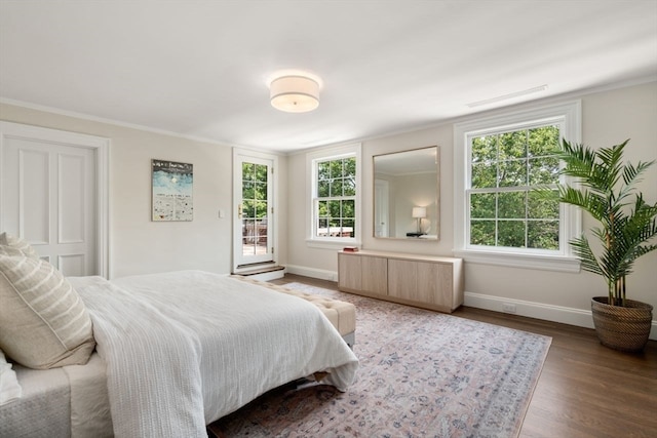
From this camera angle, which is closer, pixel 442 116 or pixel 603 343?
pixel 603 343

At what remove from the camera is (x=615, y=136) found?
121 inches

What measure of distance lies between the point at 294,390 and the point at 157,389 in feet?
3.52

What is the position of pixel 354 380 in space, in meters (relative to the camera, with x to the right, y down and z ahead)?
(0.19, 1.15, 2.23)

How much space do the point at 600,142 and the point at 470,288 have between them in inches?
82.3

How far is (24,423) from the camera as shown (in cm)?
108

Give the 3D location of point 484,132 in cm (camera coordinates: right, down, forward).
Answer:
(197, -109, 395)

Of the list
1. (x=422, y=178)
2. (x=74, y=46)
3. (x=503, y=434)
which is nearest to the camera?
(x=503, y=434)

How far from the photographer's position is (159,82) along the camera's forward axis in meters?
2.92

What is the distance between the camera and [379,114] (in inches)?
153

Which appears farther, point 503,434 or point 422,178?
point 422,178

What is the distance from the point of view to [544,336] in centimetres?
298

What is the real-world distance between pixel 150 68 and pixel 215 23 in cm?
98

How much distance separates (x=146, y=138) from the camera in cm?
438

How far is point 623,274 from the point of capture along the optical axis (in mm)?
2703

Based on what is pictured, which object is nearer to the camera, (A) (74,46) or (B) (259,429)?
(B) (259,429)

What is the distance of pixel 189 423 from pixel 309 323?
0.81 meters

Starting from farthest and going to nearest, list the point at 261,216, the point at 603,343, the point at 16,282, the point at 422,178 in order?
the point at 261,216 → the point at 422,178 → the point at 603,343 → the point at 16,282

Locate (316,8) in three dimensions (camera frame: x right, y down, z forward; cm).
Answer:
(-7, -129, 190)

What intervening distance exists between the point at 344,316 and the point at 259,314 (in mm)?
741

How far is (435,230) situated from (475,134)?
135cm

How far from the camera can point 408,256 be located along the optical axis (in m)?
4.18

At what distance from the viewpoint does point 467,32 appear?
215 cm
